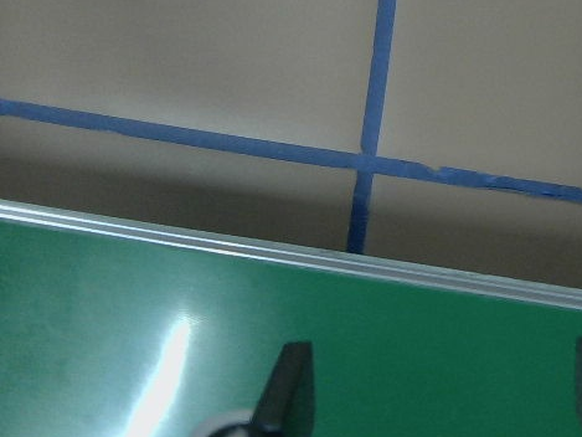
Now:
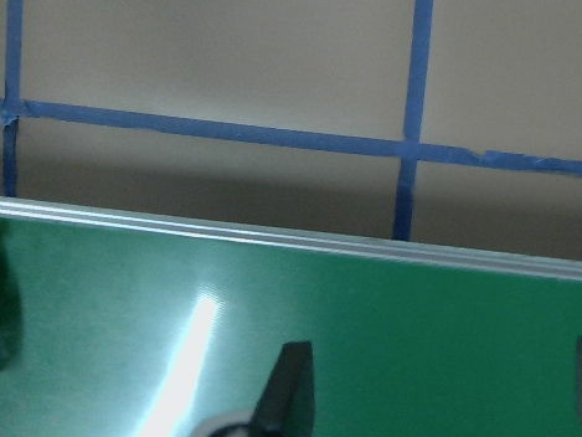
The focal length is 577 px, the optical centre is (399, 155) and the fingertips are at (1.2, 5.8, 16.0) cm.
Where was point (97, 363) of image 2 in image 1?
[76, 366]
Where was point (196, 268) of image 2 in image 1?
[175, 276]
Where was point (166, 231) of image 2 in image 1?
[141, 238]
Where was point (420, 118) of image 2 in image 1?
[377, 132]
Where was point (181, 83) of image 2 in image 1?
[145, 88]
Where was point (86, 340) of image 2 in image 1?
[62, 343]
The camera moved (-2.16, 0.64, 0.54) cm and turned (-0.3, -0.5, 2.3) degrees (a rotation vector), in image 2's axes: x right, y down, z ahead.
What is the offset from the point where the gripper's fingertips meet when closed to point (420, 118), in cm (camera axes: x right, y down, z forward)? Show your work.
Same point in image 1: (377, 132)
Lens distortion: small
Without the rotation = (377, 132) rotated by (0.3, 0.5, -2.3) degrees = (381, 130)
Parallax in x = 381 - 420 = -39 px
Pixels from centre = 381 - 399 = -18 px
Depth = (focal length × move right - pixels from centre × move ahead) / parallax = (577 × (-2.16) - (-18) × 0.54) / (-39) = (-1246.32 - (-9.72)) / (-39) = -1236.6 / (-39) = 31.7 cm
Right of the camera = (x - centre x) × depth / focal length = (420 - 399) × 31.7 / 577 = 1.2 cm
Down from the camera = (y - centre y) × depth / focal length = (118 - 155) × 31.7 / 577 = -2.0 cm
From the fingertips = (right, down, depth) - fingertips = (1.2, -2.0, 31.7) - (1.2, 5.8, 16.0) = (0.0, -7.8, 15.7) cm
Would closing now pinch that exact spot? no
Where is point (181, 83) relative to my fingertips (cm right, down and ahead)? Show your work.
Same point in image 1: (145, 88)
Lens distortion: small
Without the rotation = (145, 88) rotated by (0.3, 0.5, -2.3) degrees = (148, 95)
Parallax in x = 148 - 181 = -33 px
Pixels from centre = 148 - 399 = -251 px
Depth = (focal length × move right - pixels from centre × move ahead) / parallax = (577 × (-2.16) - (-251) × 0.54) / (-33) = (-1246.32 - (-135.54)) / (-33) = -1110.78 / (-33) = 33.7 cm
Right of the camera = (x - centre x) × depth / focal length = (181 - 399) × 33.7 / 577 = -12.7 cm
Down from the camera = (y - centre y) × depth / focal length = (83 - 155) × 33.7 / 577 = -4.2 cm
From the fingertips = (right, down, depth) - fingertips = (-12.7, -4.2, 33.7) - (1.2, 5.8, 16.0) = (-13.9, -10.0, 17.7) cm
Would closing now pinch that exact spot? no
